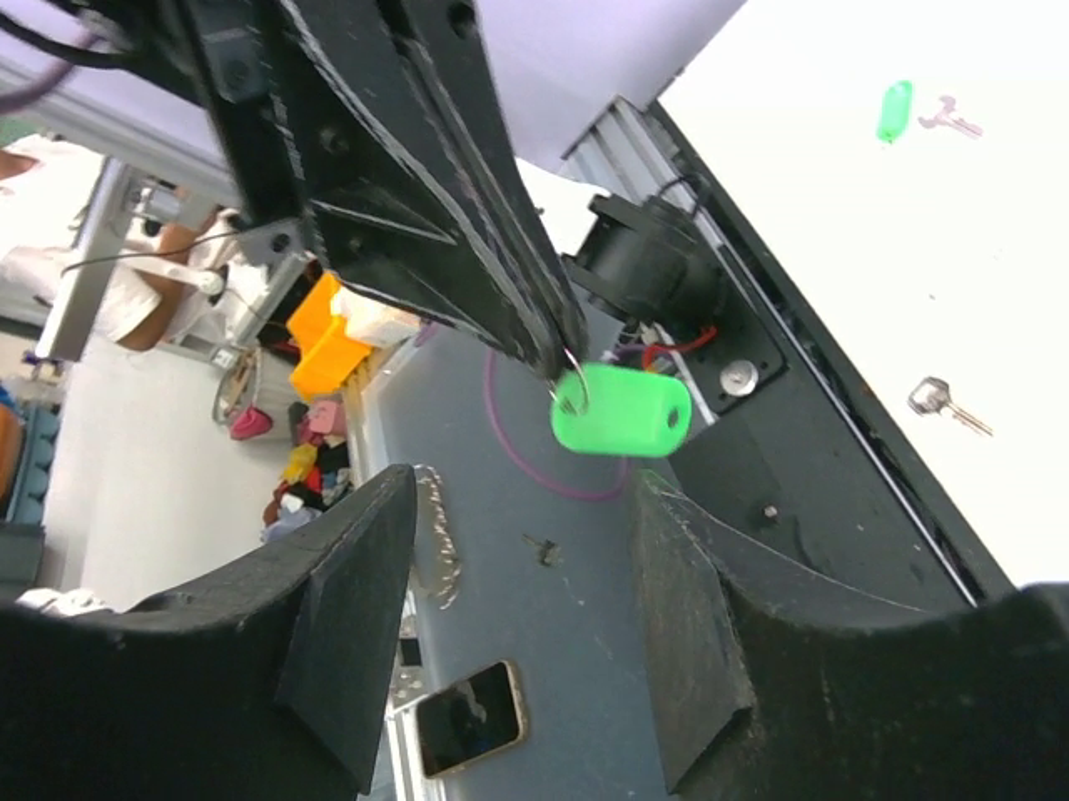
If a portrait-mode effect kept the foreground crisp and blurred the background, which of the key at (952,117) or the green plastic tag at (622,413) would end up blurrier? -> the key
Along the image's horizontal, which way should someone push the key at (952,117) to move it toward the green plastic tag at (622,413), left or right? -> left
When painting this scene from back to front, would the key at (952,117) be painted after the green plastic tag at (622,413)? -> no
